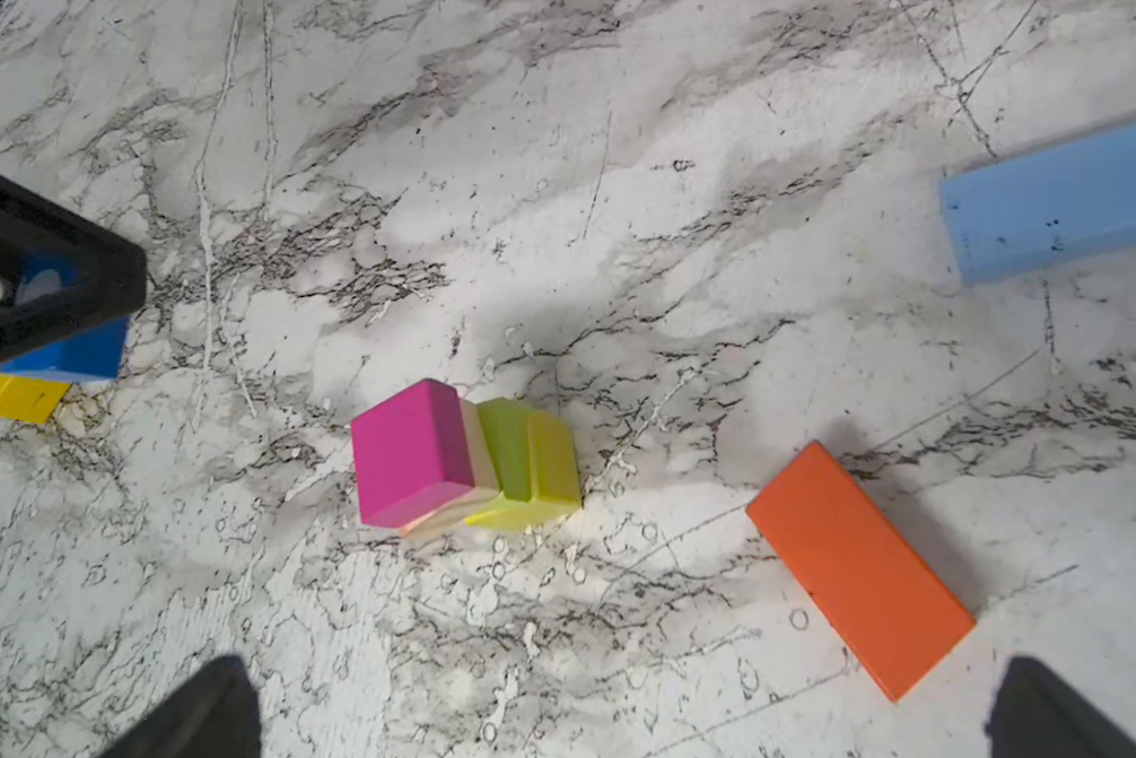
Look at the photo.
For an observer opposite the camera and looking at it, does the magenta cube at (421, 455) appear to the right of the blue slab at (1091, 197)?
Answer:
yes
Is more or less of the orange slab at (902, 620) found on the photo's right half than on its left half?
Answer:
more
If the robot pushed the blue slab at (1091, 197) sideways toward the magenta cube at (421, 455), would it push to the right or left, as seen by the camera?
Answer:
left
